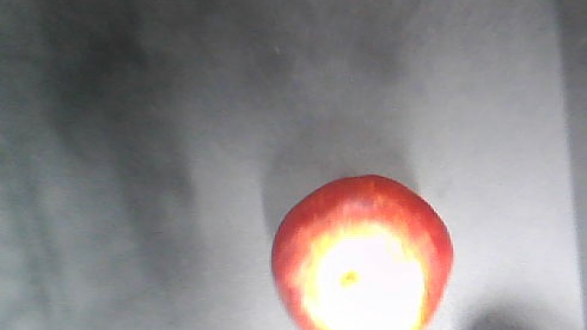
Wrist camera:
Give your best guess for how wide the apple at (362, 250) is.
I'd put it at 6.7 cm.
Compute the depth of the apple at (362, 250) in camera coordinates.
Estimated at 21.7 cm.
